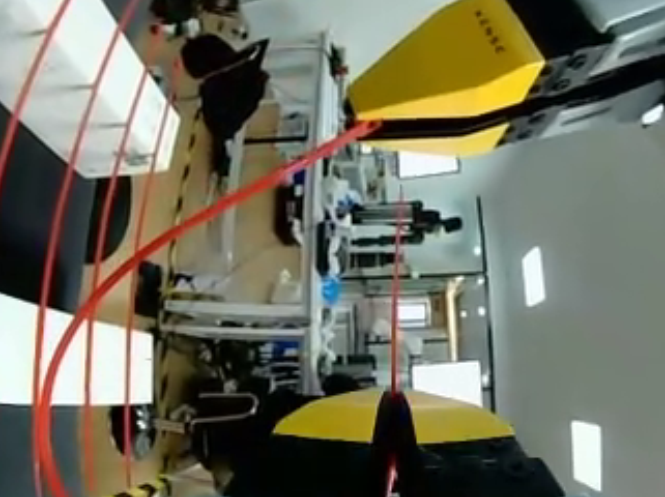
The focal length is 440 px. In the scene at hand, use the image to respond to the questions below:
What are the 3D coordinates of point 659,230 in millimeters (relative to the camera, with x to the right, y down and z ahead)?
(1942, -58, 2082)

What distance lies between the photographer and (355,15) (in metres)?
2.835

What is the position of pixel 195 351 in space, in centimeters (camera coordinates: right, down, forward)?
(-75.8, 56.8, 228.3)

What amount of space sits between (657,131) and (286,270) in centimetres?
408.7

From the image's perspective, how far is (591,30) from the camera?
0.086m

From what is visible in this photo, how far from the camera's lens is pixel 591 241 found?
3070 mm

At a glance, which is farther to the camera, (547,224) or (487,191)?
(487,191)

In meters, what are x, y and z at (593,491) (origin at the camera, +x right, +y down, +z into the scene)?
(1.999, 2.068, 2.683)

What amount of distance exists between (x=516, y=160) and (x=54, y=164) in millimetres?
5341

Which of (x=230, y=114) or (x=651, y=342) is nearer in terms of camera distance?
(x=230, y=114)

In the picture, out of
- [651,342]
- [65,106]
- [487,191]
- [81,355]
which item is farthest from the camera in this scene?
[487,191]

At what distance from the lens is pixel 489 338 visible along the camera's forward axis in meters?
5.665

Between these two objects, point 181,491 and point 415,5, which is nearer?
point 181,491

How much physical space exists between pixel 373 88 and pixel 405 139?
2.1 centimetres

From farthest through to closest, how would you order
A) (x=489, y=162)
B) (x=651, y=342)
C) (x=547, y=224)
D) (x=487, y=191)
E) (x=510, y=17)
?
(x=487, y=191) > (x=489, y=162) > (x=547, y=224) > (x=651, y=342) > (x=510, y=17)

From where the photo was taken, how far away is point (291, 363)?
316.4 centimetres

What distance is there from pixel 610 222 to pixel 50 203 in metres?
3.325

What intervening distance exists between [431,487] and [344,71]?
2487 mm

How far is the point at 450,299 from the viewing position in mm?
5802

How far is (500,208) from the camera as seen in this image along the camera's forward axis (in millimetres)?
5767

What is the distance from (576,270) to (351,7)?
2846 millimetres

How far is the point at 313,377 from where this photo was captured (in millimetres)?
1733

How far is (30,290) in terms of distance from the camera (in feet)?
1.076
